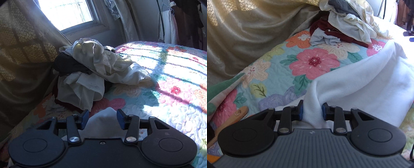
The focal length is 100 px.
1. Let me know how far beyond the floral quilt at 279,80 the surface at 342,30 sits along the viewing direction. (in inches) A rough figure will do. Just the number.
3
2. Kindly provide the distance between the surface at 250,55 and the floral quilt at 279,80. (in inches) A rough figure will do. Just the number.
16
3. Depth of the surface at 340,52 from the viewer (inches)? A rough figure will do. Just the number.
13
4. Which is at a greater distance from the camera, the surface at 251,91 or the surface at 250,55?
surface at 250,55
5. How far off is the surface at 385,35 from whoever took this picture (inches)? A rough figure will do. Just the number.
15
